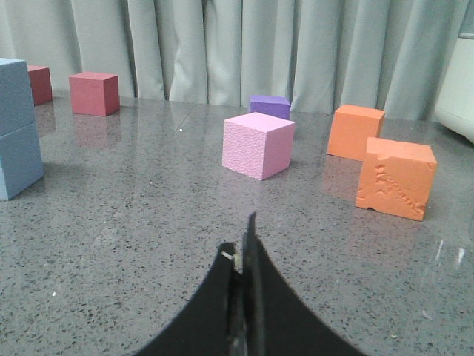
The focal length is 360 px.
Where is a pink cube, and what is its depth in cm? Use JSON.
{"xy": [258, 145], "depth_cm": 40.7}
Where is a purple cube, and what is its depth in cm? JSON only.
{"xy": [269, 107], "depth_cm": 53.7}
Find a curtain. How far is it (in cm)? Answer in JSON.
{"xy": [222, 44], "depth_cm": 72.4}
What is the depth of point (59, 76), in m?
0.765
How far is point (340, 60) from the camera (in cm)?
72.1
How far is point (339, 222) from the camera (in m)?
0.342
